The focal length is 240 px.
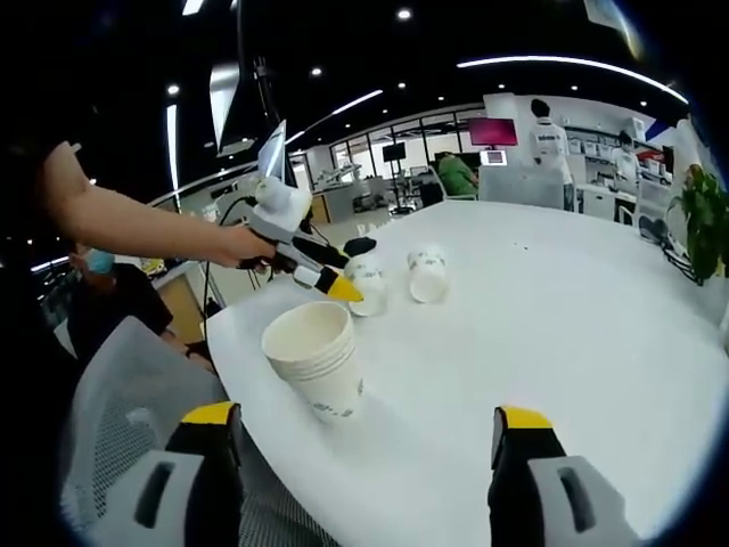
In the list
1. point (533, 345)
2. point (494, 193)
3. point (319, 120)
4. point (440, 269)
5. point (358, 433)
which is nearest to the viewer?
point (358, 433)

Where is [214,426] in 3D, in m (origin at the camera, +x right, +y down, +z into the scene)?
(-0.062, 0.055, 0.072)

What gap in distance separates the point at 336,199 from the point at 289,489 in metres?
5.077

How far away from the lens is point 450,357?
0.847 ft

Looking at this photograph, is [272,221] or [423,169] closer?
[272,221]

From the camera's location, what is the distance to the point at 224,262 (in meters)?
0.292

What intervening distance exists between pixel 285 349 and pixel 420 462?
149 millimetres

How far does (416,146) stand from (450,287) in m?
5.653

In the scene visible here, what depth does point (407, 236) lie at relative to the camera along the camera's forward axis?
68.5 centimetres

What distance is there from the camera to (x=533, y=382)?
0.630 feet

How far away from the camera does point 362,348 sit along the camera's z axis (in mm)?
306

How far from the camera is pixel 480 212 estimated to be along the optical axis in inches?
32.00

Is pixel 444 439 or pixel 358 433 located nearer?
pixel 444 439

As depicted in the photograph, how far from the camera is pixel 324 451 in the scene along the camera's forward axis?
0.602 feet

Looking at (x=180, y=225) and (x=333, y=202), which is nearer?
(x=180, y=225)

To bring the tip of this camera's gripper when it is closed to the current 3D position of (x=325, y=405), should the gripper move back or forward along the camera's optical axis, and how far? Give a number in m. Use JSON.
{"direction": "forward", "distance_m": 0.053}

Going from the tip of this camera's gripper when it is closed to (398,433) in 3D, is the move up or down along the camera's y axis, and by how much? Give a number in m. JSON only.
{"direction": "down", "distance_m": 0.073}

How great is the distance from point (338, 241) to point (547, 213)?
3024mm

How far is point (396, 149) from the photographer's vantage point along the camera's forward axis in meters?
3.659

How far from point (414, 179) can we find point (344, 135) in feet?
7.334

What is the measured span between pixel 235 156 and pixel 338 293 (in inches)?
242.39

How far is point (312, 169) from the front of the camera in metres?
5.058

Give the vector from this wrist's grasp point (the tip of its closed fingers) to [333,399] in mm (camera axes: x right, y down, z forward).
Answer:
(-37, 30, 50)

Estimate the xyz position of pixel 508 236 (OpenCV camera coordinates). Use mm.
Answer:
(388, -152, 555)

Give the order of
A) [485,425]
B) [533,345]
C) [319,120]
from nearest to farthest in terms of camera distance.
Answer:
[485,425], [533,345], [319,120]

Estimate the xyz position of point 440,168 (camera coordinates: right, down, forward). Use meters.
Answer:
(0.732, -1.216, 2.040)

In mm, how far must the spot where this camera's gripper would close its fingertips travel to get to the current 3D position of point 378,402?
113
